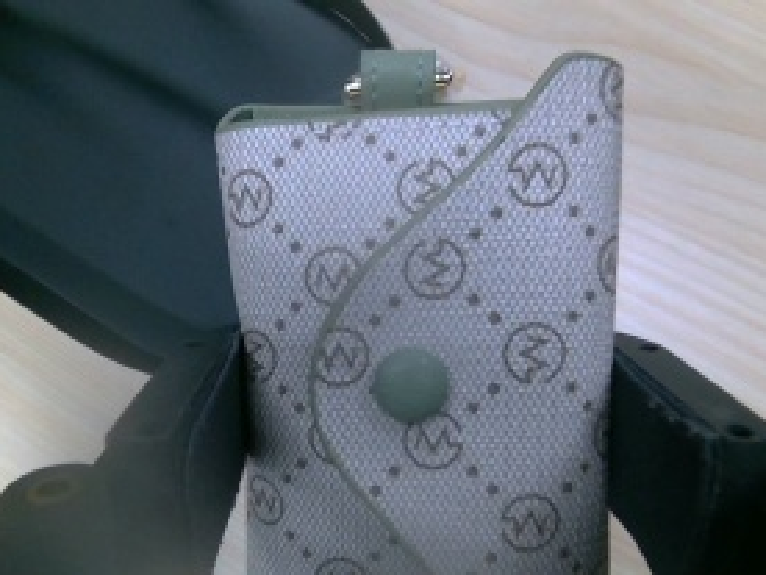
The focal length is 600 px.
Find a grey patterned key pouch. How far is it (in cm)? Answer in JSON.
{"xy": [423, 212], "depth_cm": 8.0}
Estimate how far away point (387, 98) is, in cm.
9.2
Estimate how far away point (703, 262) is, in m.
0.209
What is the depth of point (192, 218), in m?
0.231
